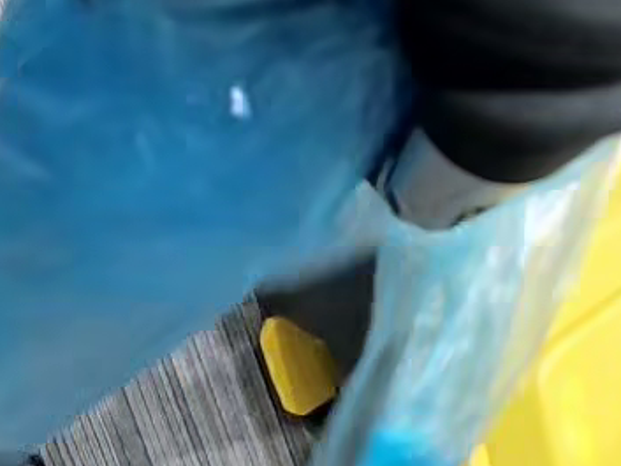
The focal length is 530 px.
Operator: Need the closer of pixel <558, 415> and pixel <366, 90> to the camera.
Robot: Pixel <366, 90>.
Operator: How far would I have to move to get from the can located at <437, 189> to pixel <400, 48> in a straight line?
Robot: 2.4 cm.
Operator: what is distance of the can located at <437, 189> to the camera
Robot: 8.6 cm.
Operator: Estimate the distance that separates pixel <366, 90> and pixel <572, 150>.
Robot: 3.0 cm.
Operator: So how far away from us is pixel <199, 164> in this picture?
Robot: 8.8 cm.
